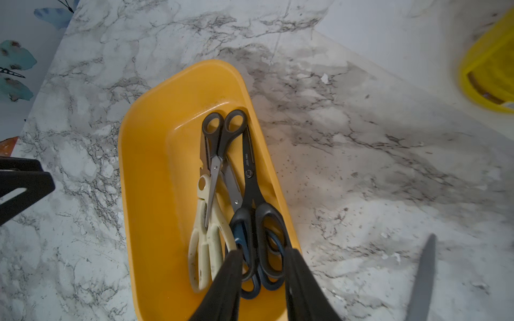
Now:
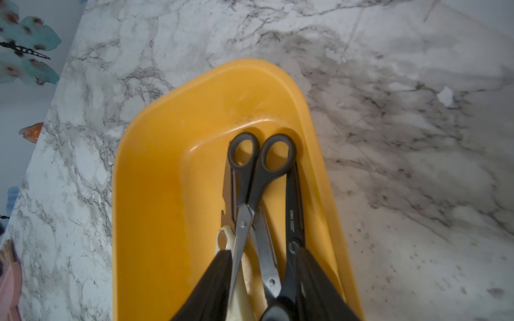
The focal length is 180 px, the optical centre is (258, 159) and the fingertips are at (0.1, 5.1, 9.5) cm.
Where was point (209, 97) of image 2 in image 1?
[186, 87]
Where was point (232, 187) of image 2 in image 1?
[206, 149]
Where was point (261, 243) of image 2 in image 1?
[229, 180]
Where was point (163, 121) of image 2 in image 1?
[153, 106]
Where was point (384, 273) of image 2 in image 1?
[303, 181]
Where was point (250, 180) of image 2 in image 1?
[218, 140]
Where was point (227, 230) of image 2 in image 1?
[204, 176]
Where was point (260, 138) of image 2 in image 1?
[223, 115]
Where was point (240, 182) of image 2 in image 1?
[211, 142]
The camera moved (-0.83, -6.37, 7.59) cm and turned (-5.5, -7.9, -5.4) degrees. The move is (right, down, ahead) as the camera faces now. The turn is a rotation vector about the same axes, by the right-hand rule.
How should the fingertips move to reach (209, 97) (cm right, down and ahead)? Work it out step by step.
Match in image 1: (186, 87)
Lens distortion: small, but non-square pixels can throw off triangulation
Depth by eye ≈ 13.9 cm
Right of the camera ≈ -3.8 cm
Down from the camera ≈ -4.4 cm
Offset = (right, down, depth) - fingertips = (-3.8, -4.4, 13.9) - (0.1, 5.1, 9.5) = (-3.9, -9.5, 4.4) cm
Between the fingers? no
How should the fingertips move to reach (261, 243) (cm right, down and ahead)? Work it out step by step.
Match in image 1: (229, 180)
Lens distortion: small
Without the rotation = (229, 180) rotated by (5.5, 7.9, 5.4) degrees = (253, 161)
Parallax in y = 161 - 243 = -82 px
Pixels from centre = 161 - 159 = 2 px
Depth = (focal length * move down - pixels from centre * move ahead) / parallax = (180 * (-6.37) - 2 * 7.59) / (-82) = (-1146.6 - 15.18) / (-82) = -1161.78 / (-82) = 14.2 cm
Right of the camera ≈ 0.3 cm
Down from the camera ≈ 6.2 cm
Offset = (right, down, depth) - fingertips = (0.3, 6.2, 14.2) - (0.1, 5.1, 9.5) = (0.2, 1.1, 4.7) cm
Between the fingers? no
